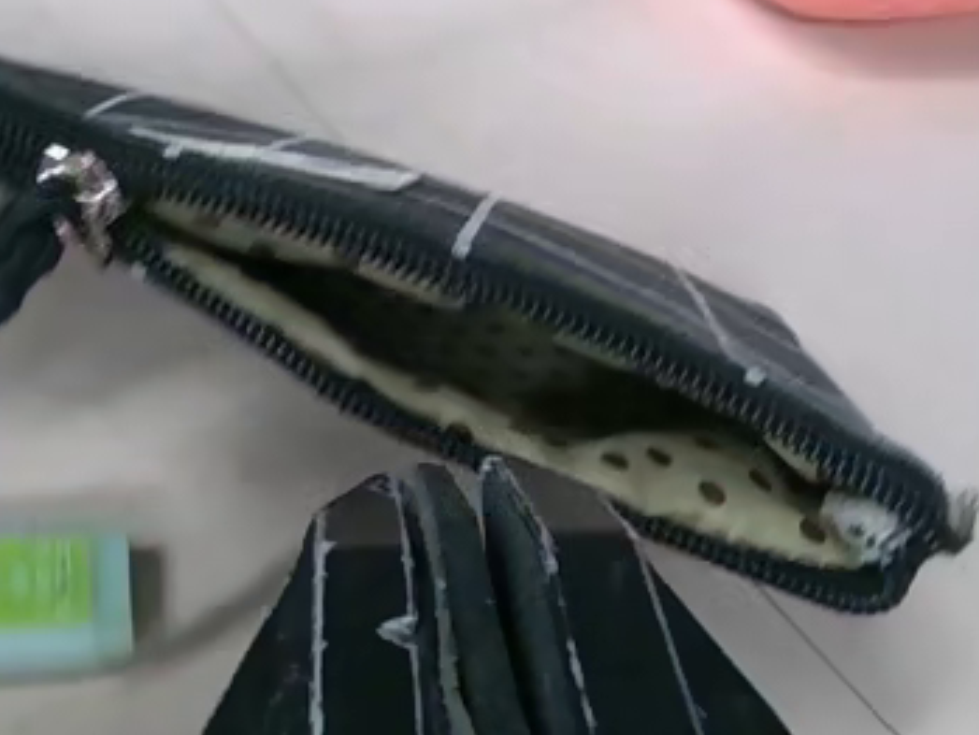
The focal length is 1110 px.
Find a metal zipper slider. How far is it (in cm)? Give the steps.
Location: (74, 169)
Opposite edges: (48, 147), (111, 226)
Apparent size = √((111 - 48)² + (226 - 147)²) = 101 px
Physical size ≈ 1.2 cm
Depth = focal length × physical size / apparent size = 1110 × 1.2 / 101 = 13.2 cm
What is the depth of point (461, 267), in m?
0.13
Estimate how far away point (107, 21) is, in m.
0.29
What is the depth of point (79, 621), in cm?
19.5
